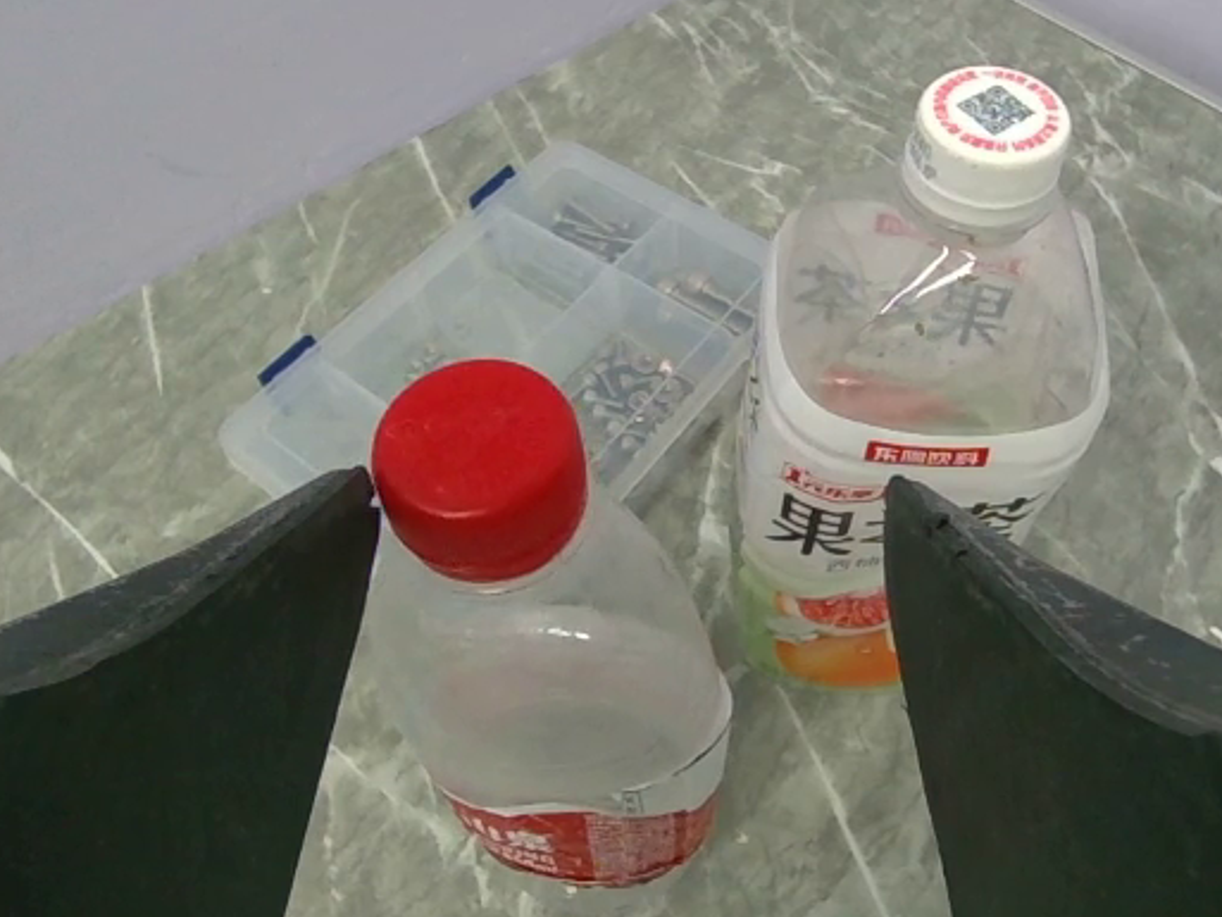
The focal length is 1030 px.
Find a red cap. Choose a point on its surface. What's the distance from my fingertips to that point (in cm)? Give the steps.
Where the fingertips would meet: pixel (626, 499), depth ≈ 14.9 cm
Red cap: pixel (479, 460), depth ≈ 14.8 cm
Ahead = object depth - fingertip depth = 14.8 - 14.9 = -0.1 cm
Right of the fingertips ≈ -2.1 cm
Down from the fingertips ≈ -0.6 cm
Total distance = √(ahead² + right² + down²) = √((-0.1)² + (-2.1)² + (-0.6)²) = 2.2 cm
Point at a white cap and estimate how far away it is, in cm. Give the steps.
Pixel: (984, 158)
Edge pixels: (966, 222), (1008, 71)
Size in the image = √((1008 - 966)² + (222 - 71)²) = 157 px
Real size ≈ 3.2 cm
Depth = focal length × real size / size in the image = 1030 × 3.2 / 157 = 21.0 cm
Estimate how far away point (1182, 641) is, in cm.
8.9
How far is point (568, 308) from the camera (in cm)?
42.5
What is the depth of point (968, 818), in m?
0.11
